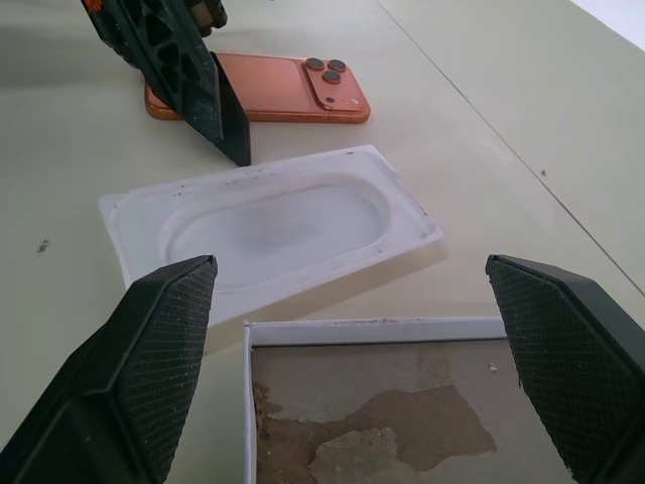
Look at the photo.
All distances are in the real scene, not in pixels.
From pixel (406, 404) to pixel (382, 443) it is 2.0 cm.
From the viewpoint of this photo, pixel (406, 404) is 17.2 cm away.
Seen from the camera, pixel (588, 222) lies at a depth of 28.1 cm.
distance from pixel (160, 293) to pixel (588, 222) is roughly 30.6 cm
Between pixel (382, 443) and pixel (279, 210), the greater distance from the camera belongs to pixel (279, 210).
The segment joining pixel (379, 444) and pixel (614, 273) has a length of 20.0 cm.
